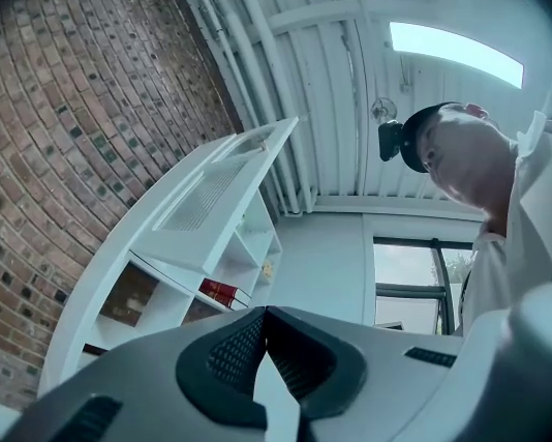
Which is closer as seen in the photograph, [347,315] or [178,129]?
[178,129]

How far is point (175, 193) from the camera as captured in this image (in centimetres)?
40.5

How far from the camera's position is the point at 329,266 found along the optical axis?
147.1 cm

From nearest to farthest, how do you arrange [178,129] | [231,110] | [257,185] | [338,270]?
[257,185]
[178,129]
[231,110]
[338,270]

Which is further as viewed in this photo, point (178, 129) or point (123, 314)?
point (178, 129)

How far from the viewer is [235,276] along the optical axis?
93.1 centimetres

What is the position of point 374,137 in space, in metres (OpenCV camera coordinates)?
(0.982, -0.833, 1.349)

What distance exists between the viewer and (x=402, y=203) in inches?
63.54

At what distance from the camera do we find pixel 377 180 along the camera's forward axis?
5.479 feet

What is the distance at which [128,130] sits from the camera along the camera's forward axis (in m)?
0.45

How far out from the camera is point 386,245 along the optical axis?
1821mm

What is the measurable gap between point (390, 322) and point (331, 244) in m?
1.04

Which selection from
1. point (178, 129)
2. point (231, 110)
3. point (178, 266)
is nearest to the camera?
point (178, 266)

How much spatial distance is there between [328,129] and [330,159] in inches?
13.39

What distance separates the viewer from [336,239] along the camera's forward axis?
65.78 inches

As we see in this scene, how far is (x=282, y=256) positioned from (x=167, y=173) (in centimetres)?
135.5

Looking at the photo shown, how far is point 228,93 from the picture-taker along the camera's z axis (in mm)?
1057

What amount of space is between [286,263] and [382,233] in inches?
50.13

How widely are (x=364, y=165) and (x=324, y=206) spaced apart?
66.0cm

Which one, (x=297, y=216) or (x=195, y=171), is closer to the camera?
(x=195, y=171)

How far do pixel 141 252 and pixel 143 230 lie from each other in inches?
3.42

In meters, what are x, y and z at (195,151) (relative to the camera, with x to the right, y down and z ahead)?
(-0.389, -0.352, 0.688)

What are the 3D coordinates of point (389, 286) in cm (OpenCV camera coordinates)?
(124.2, 67.9, 143.8)
